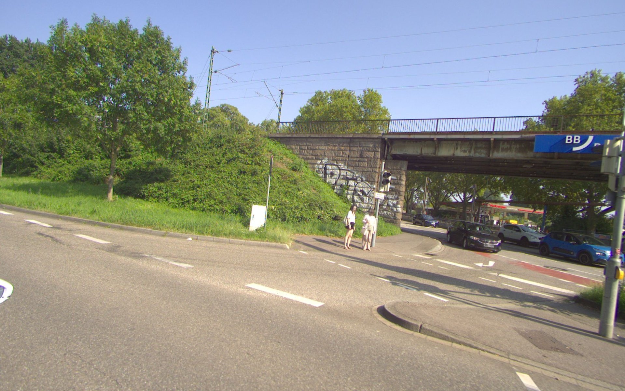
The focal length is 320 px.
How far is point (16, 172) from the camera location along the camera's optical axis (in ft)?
90.1

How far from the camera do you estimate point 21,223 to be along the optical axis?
974 centimetres

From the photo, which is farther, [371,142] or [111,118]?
[371,142]

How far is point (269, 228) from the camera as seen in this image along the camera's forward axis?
1278cm

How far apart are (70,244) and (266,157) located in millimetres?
15942

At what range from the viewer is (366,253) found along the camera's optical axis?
481 inches

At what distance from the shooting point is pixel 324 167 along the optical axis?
24516 millimetres

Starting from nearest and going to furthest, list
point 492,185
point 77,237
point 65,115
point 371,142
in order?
1. point 77,237
2. point 65,115
3. point 371,142
4. point 492,185

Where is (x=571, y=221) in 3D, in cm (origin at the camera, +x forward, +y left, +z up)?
(4874, -3915, -251)

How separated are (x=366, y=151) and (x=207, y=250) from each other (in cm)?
1625

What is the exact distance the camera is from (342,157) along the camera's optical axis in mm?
23685

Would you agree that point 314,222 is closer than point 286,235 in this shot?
No

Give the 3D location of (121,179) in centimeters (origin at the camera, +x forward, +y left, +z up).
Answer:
(1983, 1186, 146)

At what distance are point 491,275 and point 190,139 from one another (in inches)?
590

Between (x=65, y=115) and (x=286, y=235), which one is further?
(x=65, y=115)

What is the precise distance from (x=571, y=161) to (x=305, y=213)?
15.1 metres

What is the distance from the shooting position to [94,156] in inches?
999

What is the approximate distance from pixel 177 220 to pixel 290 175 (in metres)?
10.2

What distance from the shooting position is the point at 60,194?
1762cm

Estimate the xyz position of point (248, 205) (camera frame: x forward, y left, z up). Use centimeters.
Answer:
(1606, 329, -5)

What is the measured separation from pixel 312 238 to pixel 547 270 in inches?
366

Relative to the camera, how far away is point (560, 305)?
276 inches

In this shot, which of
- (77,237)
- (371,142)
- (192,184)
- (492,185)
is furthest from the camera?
(492,185)
